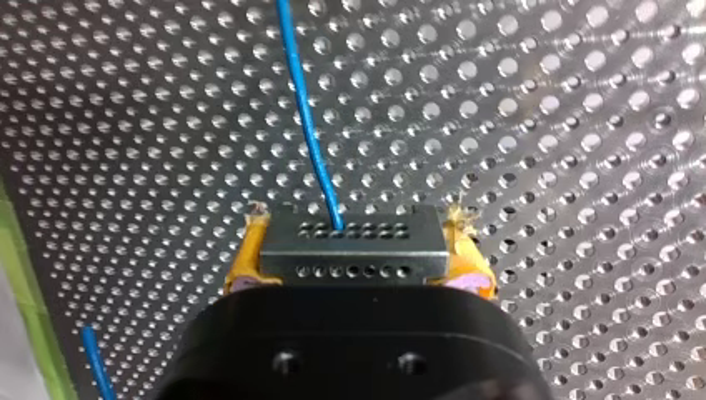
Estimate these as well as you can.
closer one? the grey connector located at 350,247 / point 235,335
Reply in plain English.
=> Pretty sure it's point 235,335.
closer one? point 665,74 / point 596,272
Reply in plain English.
=> Pretty sure it's point 665,74.
closer one? point 57,232 / point 338,364
Reply in plain English.
=> Pretty sure it's point 338,364.
closer one? point 487,195 / point 455,297
Reply in plain English.
=> Pretty sure it's point 455,297.
Please determine how far apart point 487,195 and the grey connector located at 350,247 are. Reply in plain English.
=> The distance is about 18.7 cm.
